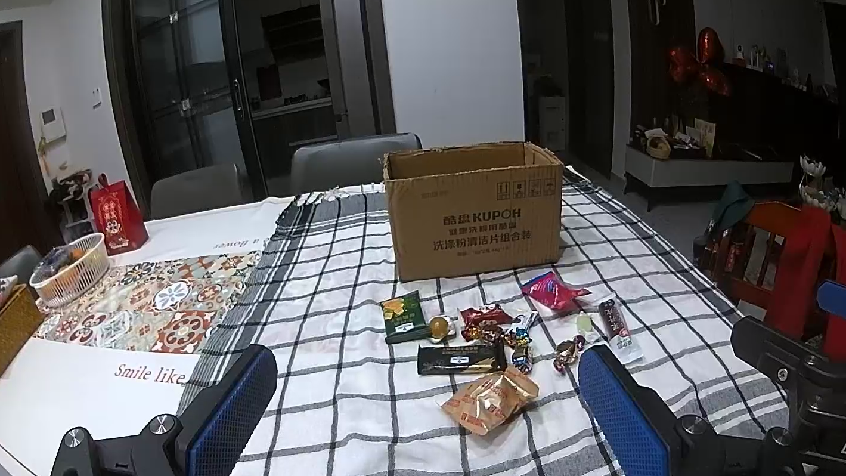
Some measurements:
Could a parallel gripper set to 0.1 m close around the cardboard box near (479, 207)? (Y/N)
N.
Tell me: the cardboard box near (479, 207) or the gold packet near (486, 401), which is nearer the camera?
gold packet
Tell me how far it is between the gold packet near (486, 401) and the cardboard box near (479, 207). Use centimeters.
25.2
